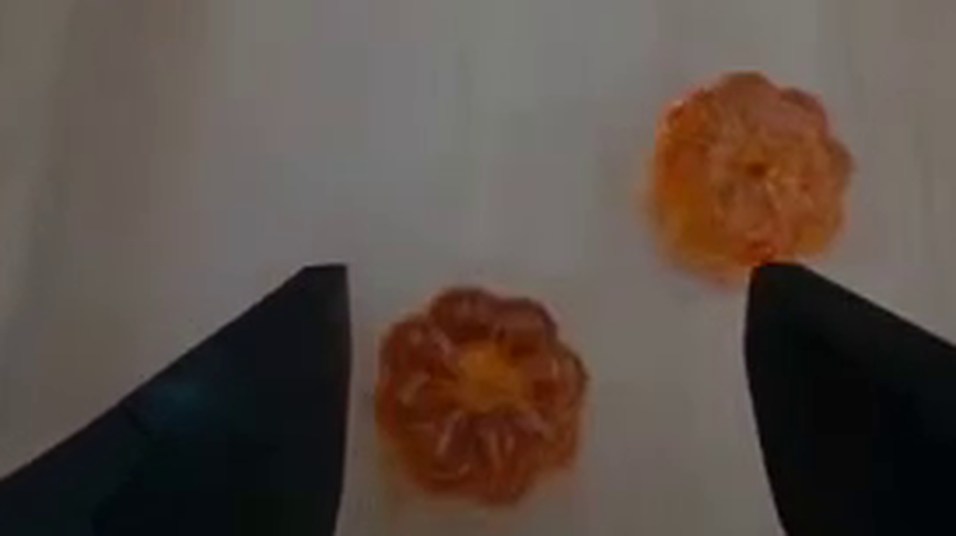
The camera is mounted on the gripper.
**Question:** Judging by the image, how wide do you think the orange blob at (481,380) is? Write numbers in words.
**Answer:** Two centimetres

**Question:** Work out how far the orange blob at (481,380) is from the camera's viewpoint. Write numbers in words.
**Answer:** Twelve centimetres

